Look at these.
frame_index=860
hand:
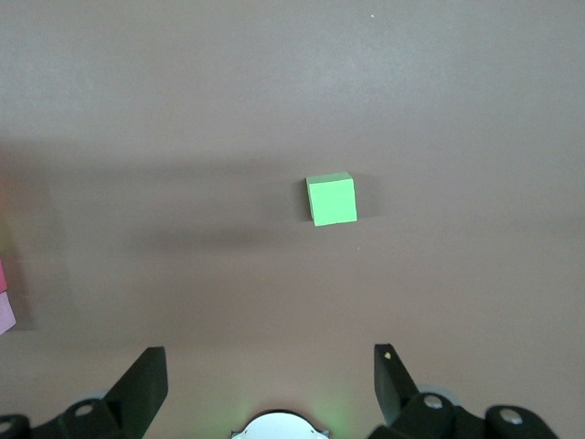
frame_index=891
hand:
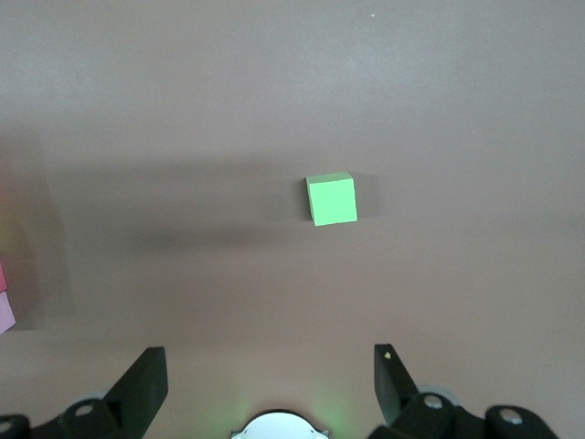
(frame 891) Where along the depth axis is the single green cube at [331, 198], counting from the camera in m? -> 0.478
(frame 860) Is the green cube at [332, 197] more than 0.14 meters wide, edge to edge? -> no
